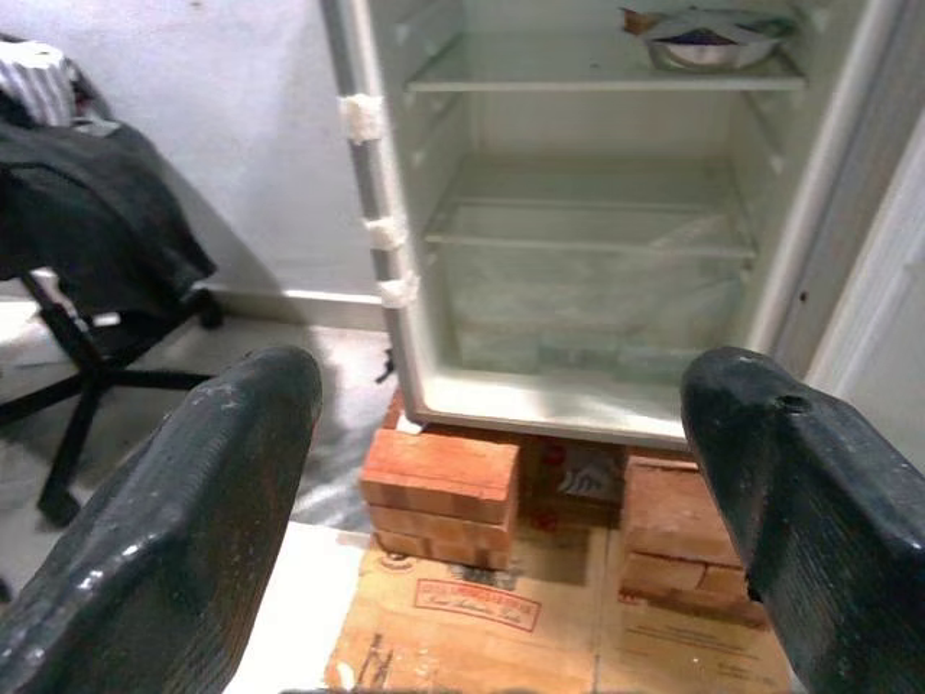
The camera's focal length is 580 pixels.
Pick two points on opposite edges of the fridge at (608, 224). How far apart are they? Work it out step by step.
Actual span ~ 45.0 cm
Edge pixels: (363, 224), (859, 224)
Apparent span = 859 - 363 = 496 px
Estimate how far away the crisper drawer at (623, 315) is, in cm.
73.2
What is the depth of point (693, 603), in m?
0.773
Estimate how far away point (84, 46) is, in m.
1.001
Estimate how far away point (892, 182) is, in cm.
43.9
